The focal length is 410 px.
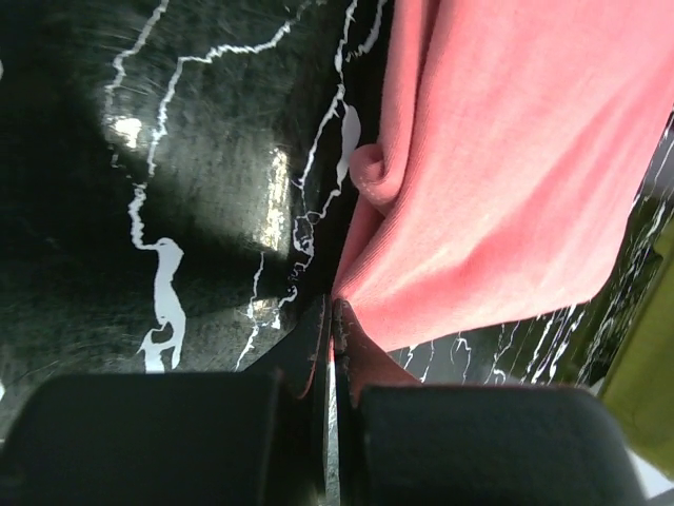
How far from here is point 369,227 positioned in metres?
0.148

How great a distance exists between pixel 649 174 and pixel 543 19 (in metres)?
0.315

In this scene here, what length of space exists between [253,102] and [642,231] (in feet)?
1.627

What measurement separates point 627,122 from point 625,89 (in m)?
0.023

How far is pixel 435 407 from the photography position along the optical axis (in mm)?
33

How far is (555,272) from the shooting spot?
9.06 inches

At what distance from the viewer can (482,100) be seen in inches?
5.87

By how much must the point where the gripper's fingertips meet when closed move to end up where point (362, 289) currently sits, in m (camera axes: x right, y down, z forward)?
(0.011, -0.007, 0.002)

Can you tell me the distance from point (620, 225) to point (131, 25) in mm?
298

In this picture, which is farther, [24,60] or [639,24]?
[639,24]

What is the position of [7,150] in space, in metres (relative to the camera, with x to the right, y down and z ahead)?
(-0.070, -0.023, 0.086)

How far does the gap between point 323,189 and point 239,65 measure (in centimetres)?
4.9

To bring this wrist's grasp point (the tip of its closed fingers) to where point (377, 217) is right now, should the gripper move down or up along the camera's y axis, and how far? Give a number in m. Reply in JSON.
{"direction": "up", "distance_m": 0.033}

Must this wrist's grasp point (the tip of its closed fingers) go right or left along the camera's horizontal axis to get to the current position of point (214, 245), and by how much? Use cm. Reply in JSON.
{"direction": "left", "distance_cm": 3.6}

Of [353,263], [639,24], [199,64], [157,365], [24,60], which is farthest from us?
[639,24]

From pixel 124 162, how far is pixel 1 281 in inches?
1.54

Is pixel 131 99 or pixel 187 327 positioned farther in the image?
pixel 187 327

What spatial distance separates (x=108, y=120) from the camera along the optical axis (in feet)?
0.313

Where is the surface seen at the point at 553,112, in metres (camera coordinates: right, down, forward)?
(0.094, -0.063, 0.179)

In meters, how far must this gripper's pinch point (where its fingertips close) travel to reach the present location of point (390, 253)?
0.029

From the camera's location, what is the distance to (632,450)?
54.9 cm

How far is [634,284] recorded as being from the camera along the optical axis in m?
0.529

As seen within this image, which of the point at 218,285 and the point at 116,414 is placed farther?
the point at 218,285

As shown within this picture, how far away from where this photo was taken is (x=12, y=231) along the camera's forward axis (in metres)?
0.092

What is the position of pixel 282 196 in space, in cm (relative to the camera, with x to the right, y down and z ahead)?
(-1.8, -2.0, 13.4)

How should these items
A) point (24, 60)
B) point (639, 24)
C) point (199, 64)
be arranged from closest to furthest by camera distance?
point (24, 60), point (199, 64), point (639, 24)

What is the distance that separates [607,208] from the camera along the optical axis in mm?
246
